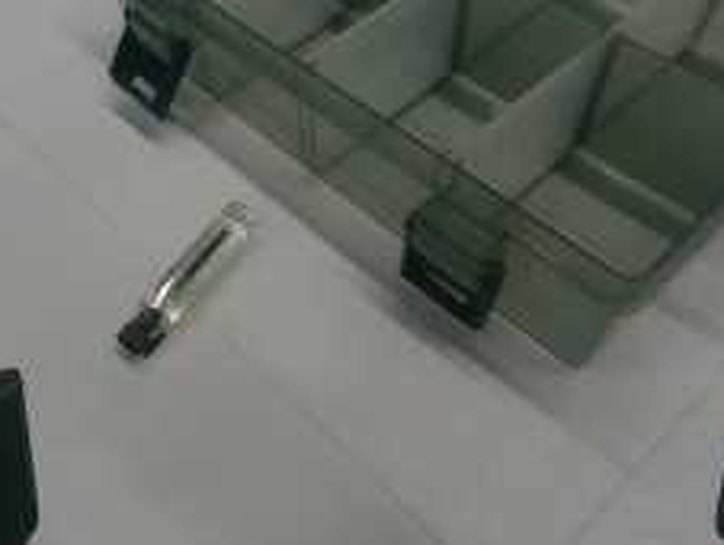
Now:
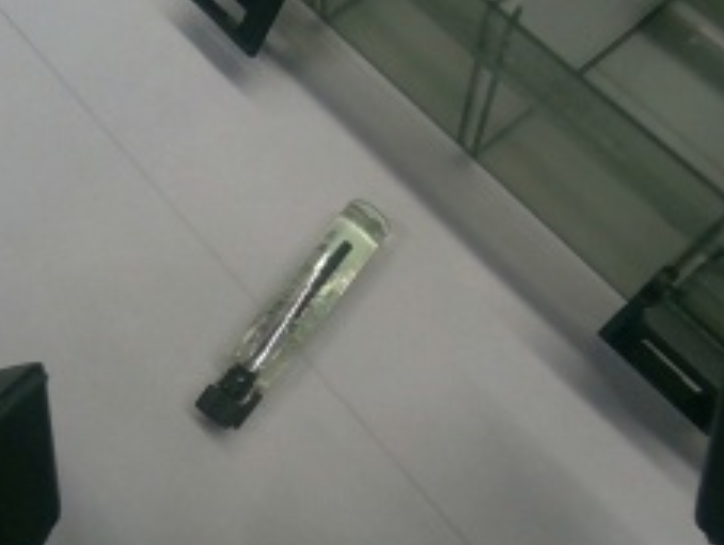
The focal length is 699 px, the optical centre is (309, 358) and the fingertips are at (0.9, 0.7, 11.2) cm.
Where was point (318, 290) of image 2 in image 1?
[205, 261]
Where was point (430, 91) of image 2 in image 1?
[286, 136]
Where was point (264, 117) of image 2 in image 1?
[171, 160]
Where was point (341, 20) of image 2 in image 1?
[227, 99]
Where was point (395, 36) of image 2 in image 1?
[265, 106]
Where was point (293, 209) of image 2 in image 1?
[190, 216]
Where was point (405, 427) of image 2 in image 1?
[268, 349]
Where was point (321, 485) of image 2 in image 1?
[209, 389]
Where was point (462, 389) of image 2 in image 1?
[309, 321]
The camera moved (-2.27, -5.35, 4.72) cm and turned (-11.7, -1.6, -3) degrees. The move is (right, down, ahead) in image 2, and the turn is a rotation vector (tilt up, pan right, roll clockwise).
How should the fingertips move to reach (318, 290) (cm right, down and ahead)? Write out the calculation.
Match in image 1: (205, 261)
Lens distortion: small
With the camera's turn undone = (205, 261) rotated by (11.7, 1.6, 3) degrees = (229, 105)
Disparity in y = 105 - 290 = -185 px
Pixels from centre = 105 - 358 = -253 px
Depth = (focal length * move down - pixels from centre * move ahead) / disparity = (699 * (-5.35) - (-253) * 4.72) / (-185) = (-3739.65 - (-1194.16)) / (-185) = -2545.49 / (-185) = 13.8 cm
Right of the camera = (x - centre x) * depth / focal length = (318 - 309) * 13.8 / 699 = 0.2 cm
Down from the camera = (y - centre y) * depth / focal length = (290 - 358) * 13.8 / 699 = -1.3 cm
Offset = (right, down, depth) - fingertips = (0.2, -1.3, 13.8) - (0.9, 0.7, 11.2) = (-0.7, -2.0, 2.6) cm
Between the fingers? no
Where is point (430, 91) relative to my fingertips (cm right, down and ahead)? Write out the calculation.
Match in image 1: (286, 136)
Lens distortion: small
With the camera's turn undone = (286, 136) rotated by (11.7, 1.6, 3) degrees = (321, -35)
Disparity in y = -35 - 91 = -126 px
Pixels from centre = -35 - 358 = -393 px
Depth = (focal length * move down - pixels from centre * move ahead) / disparity = (699 * (-5.35) - (-393) * 4.72) / (-126) = (-3739.65 - (-1854.96)) / (-126) = -1884.69 / (-126) = 15.0 cm
Right of the camera = (x - centre x) * depth / focal length = (430 - 309) * 15.0 / 699 = 2.6 cm
Down from the camera = (y - centre y) * depth / focal length = (91 - 358) * 15.0 / 699 = -5.7 cm
Offset = (right, down, depth) - fingertips = (2.6, -5.7, 15.0) - (0.9, 0.7, 11.2) = (1.7, -6.4, 3.8) cm
Between the fingers? no
